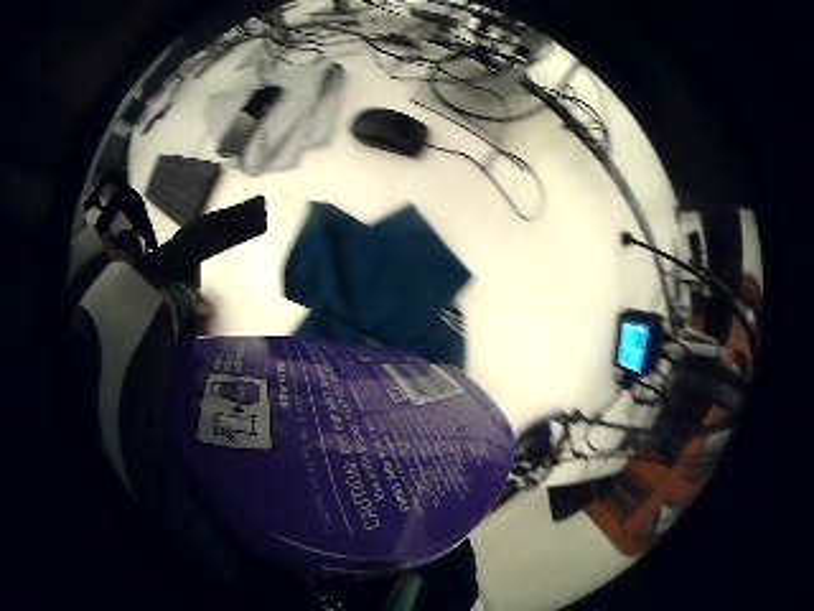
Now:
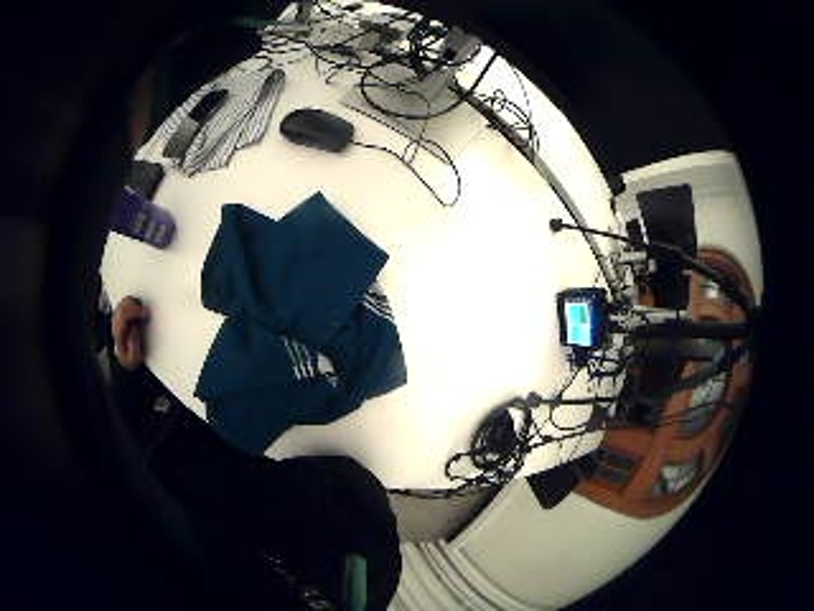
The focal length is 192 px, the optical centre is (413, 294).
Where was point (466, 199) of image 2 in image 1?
[545, 213]
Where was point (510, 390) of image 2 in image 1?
[557, 404]
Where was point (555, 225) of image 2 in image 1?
[627, 239]
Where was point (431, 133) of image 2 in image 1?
[509, 137]
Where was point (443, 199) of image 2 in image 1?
[523, 213]
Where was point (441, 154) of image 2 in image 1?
[520, 160]
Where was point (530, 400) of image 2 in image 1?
[572, 417]
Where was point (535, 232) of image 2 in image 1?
[607, 251]
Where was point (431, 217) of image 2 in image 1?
[510, 231]
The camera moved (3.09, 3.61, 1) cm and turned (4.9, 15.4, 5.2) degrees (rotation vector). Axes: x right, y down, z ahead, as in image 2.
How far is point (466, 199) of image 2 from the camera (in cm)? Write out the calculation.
In image 1: (545, 213)
Lens distortion: too large to triangulate
Depth by eye: about 29.2 cm
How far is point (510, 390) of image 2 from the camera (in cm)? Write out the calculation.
In image 1: (557, 404)
Lens distortion: too large to triangulate
Depth by eye: about 32.7 cm
